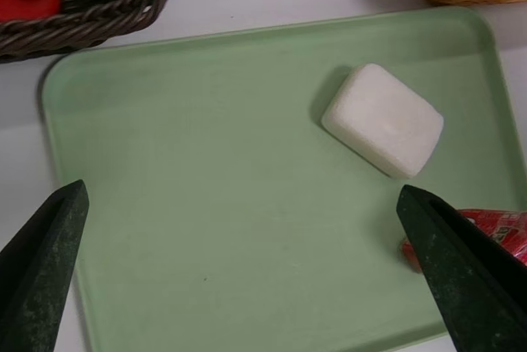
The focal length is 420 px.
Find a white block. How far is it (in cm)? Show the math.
Pixel: (381, 119)
Endpoints: (340, 89), (430, 154)
Apparent size = √((430 - 340)² + (154 - 89)²) = 111 px
Real size ≈ 8.8 cm
Depth = focal length × real size / apparent size = 420 × 8.8 / 111 = 33.3 cm
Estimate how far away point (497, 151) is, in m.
0.37
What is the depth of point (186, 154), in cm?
32.0
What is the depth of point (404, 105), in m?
0.33
